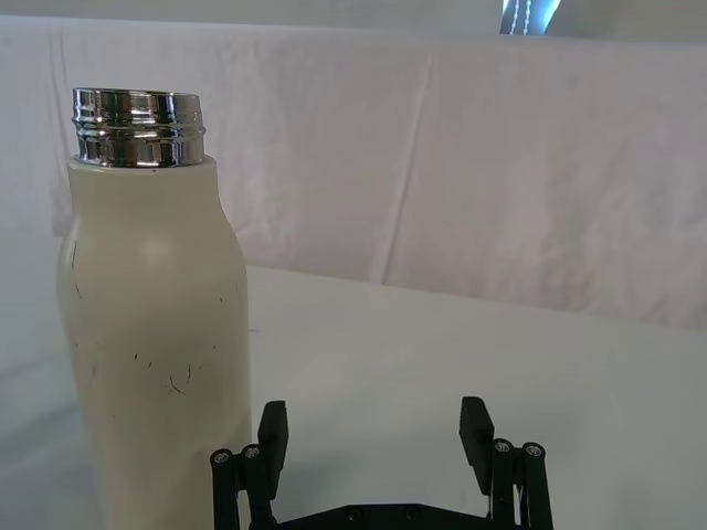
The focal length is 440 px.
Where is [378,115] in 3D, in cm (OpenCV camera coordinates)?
(2.6, -19.4, 53.9)

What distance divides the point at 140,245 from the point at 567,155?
50.3 cm

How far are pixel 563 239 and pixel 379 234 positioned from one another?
0.232 metres

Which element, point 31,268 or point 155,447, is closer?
point 155,447

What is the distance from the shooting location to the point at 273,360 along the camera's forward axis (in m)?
0.395

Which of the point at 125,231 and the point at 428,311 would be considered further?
the point at 428,311

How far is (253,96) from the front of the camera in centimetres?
56.9

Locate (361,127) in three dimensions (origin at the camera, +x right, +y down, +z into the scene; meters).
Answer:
(0.005, -0.182, 0.547)

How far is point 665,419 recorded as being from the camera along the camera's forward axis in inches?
13.64

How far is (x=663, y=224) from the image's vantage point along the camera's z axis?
0.510 m

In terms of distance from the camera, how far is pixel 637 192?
504mm

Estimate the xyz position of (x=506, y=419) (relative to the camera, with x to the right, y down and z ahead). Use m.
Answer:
(0.116, 0.115, 0.337)

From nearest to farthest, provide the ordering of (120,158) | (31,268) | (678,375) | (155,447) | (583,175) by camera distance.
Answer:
(120,158) → (155,447) → (678,375) → (583,175) → (31,268)

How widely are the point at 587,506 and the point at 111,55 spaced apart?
0.740 metres

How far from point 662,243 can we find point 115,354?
58.6cm

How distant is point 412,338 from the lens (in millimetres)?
445

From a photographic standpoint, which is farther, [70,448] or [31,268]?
[31,268]

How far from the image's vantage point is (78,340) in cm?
14.0

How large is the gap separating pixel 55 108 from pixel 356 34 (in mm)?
469

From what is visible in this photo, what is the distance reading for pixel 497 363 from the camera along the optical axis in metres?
0.409

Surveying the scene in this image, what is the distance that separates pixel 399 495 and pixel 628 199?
0.441m

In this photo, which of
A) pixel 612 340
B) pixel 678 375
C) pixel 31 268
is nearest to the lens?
pixel 678 375

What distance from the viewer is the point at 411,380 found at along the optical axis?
37.7 centimetres
